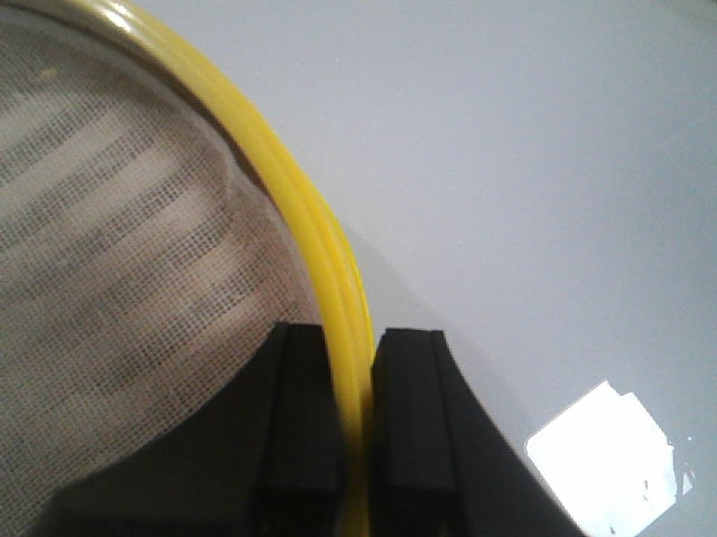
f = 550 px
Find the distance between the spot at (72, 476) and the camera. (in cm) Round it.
15 cm
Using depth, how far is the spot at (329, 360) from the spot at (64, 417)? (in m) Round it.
0.10 m
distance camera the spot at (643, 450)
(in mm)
218 mm
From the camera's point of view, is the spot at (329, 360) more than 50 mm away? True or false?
true
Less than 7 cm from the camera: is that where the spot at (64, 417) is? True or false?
false
